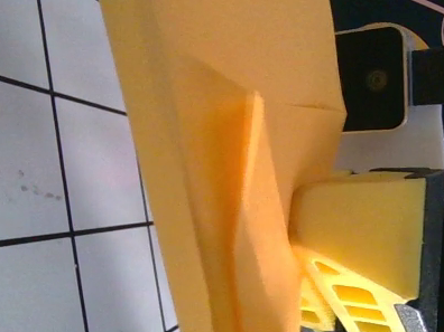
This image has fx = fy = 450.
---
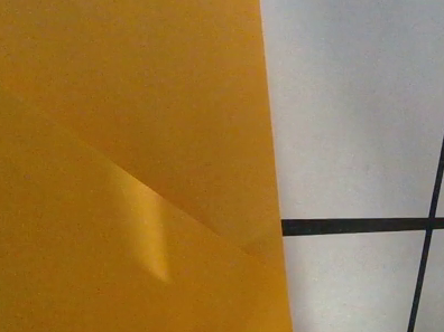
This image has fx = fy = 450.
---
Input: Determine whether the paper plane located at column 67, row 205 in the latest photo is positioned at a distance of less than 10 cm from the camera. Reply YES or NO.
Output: YES
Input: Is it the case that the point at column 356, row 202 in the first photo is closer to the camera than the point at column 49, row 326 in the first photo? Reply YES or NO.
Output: YES
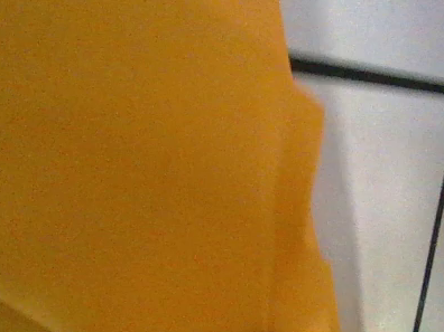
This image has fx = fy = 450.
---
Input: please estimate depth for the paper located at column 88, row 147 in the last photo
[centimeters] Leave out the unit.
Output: 6.2
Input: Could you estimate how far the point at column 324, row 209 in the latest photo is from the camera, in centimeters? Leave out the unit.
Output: 9.4
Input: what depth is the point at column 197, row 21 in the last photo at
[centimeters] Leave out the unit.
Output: 6.9
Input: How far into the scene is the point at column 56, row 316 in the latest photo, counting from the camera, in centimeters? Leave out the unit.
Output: 6.4
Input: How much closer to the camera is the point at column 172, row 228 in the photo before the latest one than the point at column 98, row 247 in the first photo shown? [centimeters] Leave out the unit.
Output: 25.7
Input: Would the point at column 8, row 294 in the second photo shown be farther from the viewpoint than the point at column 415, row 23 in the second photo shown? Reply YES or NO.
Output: NO
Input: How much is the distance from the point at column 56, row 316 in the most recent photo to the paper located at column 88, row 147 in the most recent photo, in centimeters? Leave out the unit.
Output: 2.5
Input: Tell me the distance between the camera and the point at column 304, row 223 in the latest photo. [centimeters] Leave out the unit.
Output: 8.9
